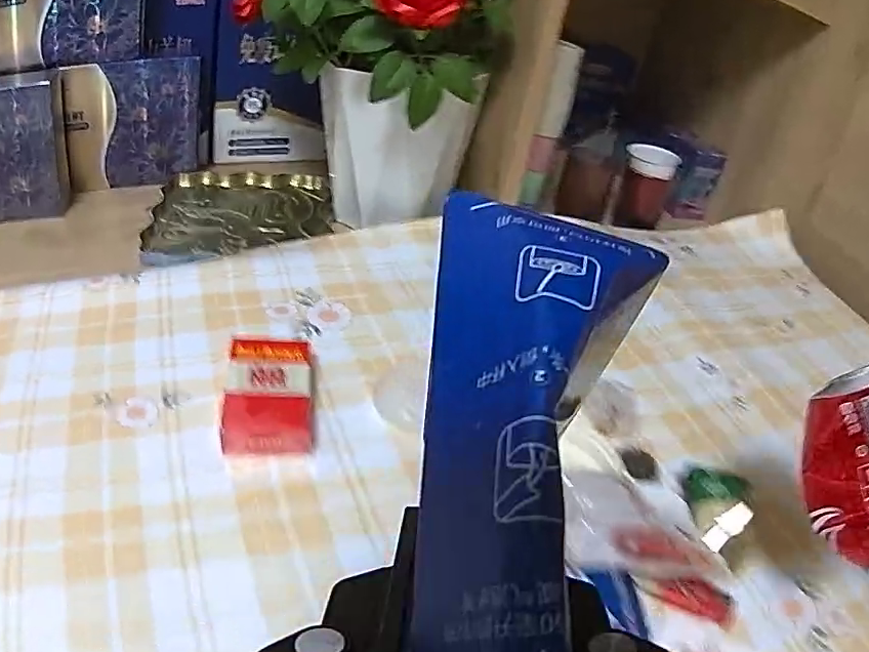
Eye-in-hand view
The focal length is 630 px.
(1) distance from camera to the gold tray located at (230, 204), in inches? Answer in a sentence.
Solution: The gold tray located at (230, 204) sits 26.5 in from the camera.
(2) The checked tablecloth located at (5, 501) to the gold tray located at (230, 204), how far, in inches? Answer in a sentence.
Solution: Going straight from the checked tablecloth located at (5, 501) to the gold tray located at (230, 204) covers 18.2 in.
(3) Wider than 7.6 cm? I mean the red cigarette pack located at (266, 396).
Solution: No
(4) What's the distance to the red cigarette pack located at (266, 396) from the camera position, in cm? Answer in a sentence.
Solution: Looking through the camera, the red cigarette pack located at (266, 396) is about 37.9 cm away.
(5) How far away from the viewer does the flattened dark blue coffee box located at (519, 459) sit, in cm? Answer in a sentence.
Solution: The flattened dark blue coffee box located at (519, 459) appears at a camera distance of 8.4 cm.
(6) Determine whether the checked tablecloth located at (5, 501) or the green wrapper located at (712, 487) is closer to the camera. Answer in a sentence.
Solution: For the checked tablecloth located at (5, 501) versus the green wrapper located at (712, 487), closer to the camera is the checked tablecloth.
